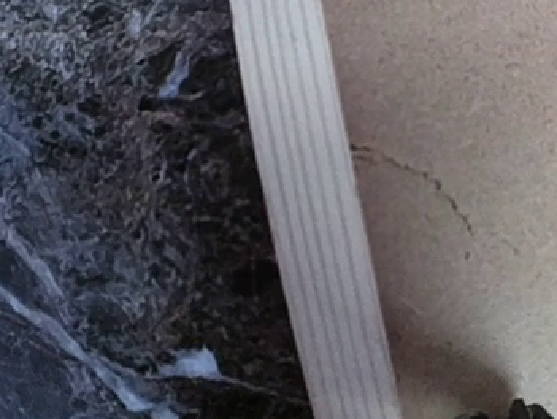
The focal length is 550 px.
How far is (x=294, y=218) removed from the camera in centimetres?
10.0

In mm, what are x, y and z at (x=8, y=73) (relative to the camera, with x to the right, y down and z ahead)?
(-55, -25, 98)

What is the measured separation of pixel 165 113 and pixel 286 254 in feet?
0.113

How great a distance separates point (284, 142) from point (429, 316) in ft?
0.145

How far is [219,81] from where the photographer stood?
0.327 feet

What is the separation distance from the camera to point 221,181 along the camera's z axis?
101 mm

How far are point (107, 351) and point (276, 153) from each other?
0.052 meters

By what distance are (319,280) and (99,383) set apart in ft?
0.164

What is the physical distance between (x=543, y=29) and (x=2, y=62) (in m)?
0.112

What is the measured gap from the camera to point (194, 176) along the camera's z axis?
0.332 feet

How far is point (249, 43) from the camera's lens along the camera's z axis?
0.321ft

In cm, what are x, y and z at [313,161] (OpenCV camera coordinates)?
(0.6, -0.9, 9.9)

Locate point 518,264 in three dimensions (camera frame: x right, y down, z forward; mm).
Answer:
(48, 12, 103)

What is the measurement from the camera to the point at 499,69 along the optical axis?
101mm

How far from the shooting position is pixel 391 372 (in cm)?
10.1

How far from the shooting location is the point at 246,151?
0.331 feet

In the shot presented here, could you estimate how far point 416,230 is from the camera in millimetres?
102
